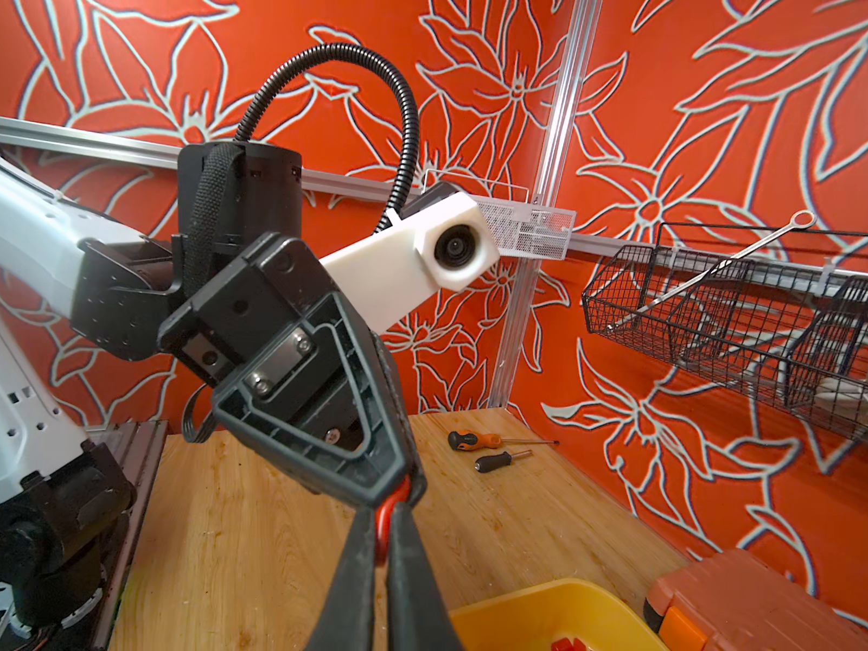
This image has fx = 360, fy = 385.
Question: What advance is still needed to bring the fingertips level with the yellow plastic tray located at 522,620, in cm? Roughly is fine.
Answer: 14 cm

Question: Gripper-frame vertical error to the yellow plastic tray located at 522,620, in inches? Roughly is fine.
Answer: Down 13 in

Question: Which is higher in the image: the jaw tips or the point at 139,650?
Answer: The jaw tips

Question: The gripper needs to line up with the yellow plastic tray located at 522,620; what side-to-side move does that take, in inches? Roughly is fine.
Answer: Right 6 in

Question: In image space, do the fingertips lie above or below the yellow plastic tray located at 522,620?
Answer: Above

